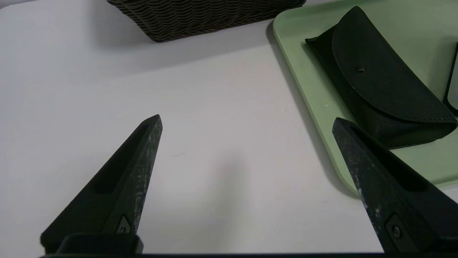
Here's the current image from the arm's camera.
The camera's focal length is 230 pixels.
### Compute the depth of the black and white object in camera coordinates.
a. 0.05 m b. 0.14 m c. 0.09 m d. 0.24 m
d.

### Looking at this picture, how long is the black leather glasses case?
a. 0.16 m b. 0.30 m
a.

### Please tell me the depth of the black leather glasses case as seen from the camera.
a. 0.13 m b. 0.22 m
b.

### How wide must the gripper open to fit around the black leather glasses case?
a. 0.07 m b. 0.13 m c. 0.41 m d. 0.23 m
a.

